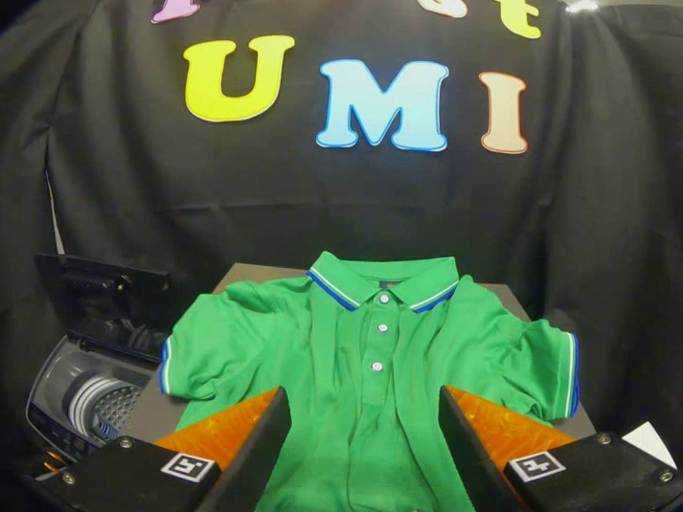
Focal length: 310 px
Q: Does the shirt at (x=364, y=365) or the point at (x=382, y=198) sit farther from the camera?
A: The point at (x=382, y=198)
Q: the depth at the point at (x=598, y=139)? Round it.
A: 62 cm
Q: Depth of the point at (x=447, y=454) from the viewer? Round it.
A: 16 cm
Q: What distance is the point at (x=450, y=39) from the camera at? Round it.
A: 64 cm
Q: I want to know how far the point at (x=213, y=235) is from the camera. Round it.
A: 87 cm
